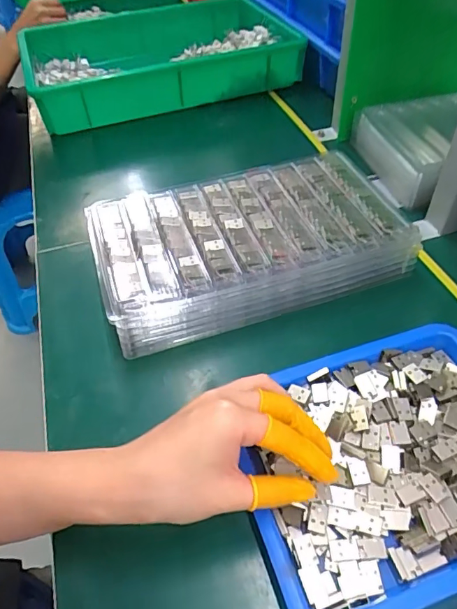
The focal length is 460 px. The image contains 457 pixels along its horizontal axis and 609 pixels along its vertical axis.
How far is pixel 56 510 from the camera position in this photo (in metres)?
0.26

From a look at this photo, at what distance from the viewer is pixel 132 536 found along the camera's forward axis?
1.058ft

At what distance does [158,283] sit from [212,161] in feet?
1.26

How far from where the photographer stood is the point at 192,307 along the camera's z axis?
1.301ft

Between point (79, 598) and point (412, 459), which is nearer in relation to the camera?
point (79, 598)

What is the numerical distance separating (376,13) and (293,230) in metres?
0.26

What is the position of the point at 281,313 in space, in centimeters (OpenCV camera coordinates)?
(5.1, 0.8, 43.9)

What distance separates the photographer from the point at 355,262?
1.403 ft

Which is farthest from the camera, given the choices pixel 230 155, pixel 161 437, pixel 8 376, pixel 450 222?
pixel 8 376

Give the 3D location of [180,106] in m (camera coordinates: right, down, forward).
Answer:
(-0.077, -0.320, 0.741)

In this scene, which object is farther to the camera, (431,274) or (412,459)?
(431,274)

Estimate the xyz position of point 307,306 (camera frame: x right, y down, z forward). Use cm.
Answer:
(7.6, 0.2, 44.4)

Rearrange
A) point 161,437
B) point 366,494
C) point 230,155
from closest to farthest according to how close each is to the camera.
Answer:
point 161,437 < point 366,494 < point 230,155

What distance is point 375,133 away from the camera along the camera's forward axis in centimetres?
62.3

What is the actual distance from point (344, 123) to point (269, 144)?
16.3cm

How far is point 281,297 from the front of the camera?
42.5 centimetres

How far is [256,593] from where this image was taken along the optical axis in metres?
0.29

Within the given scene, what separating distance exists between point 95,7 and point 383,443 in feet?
3.86

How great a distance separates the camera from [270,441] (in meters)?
0.27

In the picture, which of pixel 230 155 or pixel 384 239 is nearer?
pixel 384 239

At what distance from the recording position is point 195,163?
71.5cm

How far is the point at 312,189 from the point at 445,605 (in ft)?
1.20

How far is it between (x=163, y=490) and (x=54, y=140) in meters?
0.64
